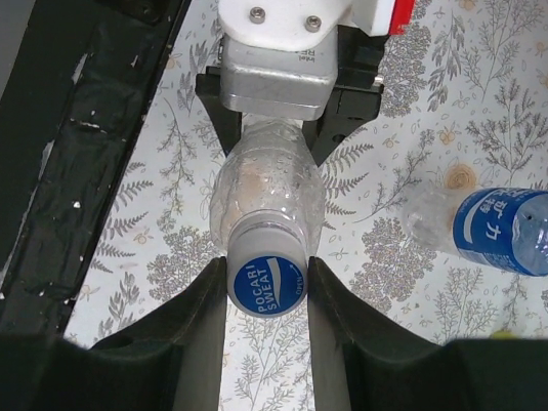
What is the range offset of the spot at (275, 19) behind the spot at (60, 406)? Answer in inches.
4.1 inches
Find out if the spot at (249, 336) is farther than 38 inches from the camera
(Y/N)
N
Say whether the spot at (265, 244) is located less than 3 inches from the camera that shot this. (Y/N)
N
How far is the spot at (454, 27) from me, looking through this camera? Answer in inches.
17.2 inches
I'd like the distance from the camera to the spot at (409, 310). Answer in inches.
17.5 inches
